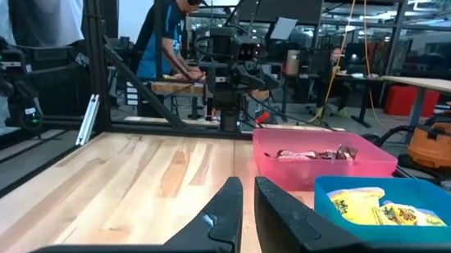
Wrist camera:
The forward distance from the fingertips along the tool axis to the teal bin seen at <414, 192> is 27 centimeters.
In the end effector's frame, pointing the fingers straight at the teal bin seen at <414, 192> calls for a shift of 28 centimeters to the right and 16 centimeters down.
